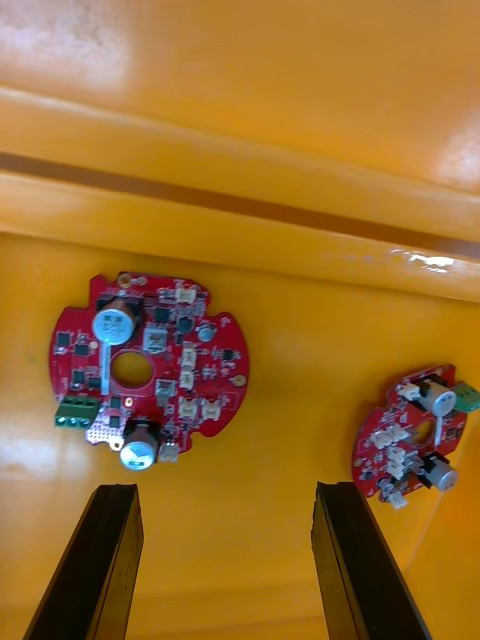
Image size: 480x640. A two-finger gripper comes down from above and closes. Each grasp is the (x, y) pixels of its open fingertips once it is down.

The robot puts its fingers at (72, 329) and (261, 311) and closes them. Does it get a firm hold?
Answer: Yes

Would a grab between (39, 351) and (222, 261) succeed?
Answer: Yes

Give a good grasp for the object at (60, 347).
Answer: [[59, 433], [241, 419]]

